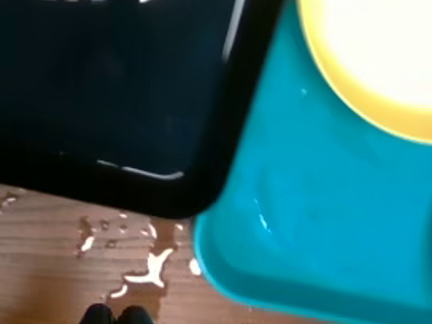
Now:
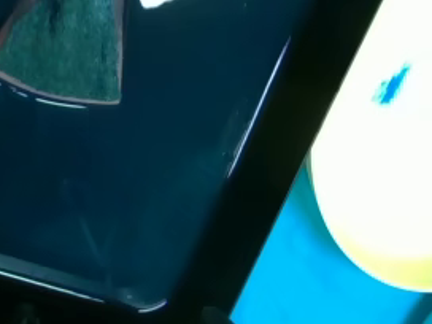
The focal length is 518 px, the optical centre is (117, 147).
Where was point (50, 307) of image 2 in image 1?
[86, 178]
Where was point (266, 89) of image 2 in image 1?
out of view
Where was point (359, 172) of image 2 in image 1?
[370, 32]
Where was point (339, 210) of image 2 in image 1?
[351, 72]
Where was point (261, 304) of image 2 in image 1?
[285, 171]
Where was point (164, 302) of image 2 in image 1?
[188, 171]
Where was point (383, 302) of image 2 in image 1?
[419, 165]
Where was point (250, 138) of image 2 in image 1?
[247, 11]
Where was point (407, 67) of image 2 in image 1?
out of view
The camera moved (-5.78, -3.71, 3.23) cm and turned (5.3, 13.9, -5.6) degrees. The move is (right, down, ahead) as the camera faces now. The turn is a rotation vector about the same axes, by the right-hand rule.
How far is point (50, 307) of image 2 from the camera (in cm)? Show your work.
Match in image 1: (86, 178)
Lens distortion: small
With the camera's turn undone = (86, 178) rotated by (-5.3, -13.9, 5.6) degrees = (-51, 219)
Parallax in x = -51 - 50 = -101 px
Pixels from centre = -51 - 117 = -168 px
Depth = (focal length * move right - pixels from centre * move ahead) / parallax = (518 * (-5.78) - (-168) * 3.23) / (-101) = (-2994.04 - (-542.64)) / (-101) = -2451.4 / (-101) = 24.3 cm
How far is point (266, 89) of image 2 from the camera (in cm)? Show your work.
Match in image 1: out of view, so can't triangulate
Depth: about 24.4 cm
